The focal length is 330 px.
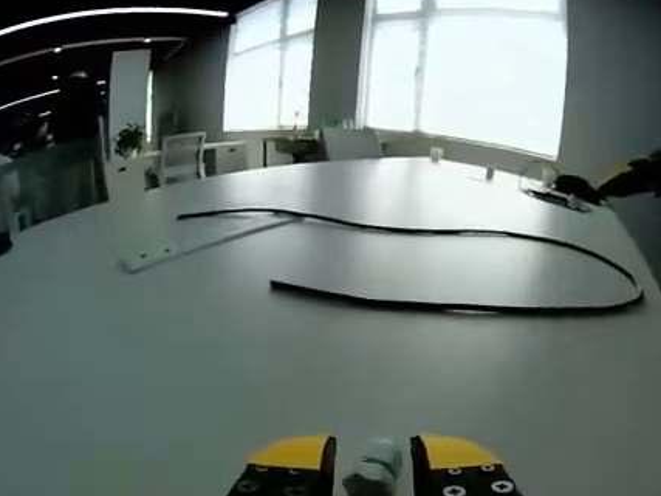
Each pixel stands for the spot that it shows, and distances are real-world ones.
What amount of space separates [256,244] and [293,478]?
36.9 cm

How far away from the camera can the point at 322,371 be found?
0.668 ft

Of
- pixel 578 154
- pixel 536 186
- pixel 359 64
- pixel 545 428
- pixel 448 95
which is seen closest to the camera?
pixel 545 428

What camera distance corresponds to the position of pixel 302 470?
7.9 centimetres

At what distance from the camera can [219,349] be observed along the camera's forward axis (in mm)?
222

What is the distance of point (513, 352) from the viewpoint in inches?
8.44

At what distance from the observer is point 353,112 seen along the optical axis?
3.078 m

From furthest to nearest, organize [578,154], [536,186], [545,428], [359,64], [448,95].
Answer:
[359,64] > [448,95] > [578,154] > [536,186] > [545,428]

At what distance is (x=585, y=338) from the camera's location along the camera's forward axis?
8.78 inches

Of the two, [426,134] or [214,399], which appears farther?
[426,134]

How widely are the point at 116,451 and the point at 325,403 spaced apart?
0.430ft

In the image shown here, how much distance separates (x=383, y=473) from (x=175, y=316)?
22.0 centimetres

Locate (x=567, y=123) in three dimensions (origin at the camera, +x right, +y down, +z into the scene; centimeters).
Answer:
(153.5, -90.9, 167.7)

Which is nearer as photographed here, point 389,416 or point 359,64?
point 389,416

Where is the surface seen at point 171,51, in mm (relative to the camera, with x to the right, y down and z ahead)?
(-3410, -4146, 5382)

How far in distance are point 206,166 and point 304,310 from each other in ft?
11.792

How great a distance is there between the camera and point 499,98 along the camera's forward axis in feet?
6.782

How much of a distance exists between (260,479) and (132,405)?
0.480 ft

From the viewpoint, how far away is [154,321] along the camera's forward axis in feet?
0.829

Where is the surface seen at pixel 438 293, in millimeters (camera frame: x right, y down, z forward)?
(105, 43, 304)

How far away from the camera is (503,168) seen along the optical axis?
2.118m

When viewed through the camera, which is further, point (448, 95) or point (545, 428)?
point (448, 95)

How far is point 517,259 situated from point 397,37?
2.955m
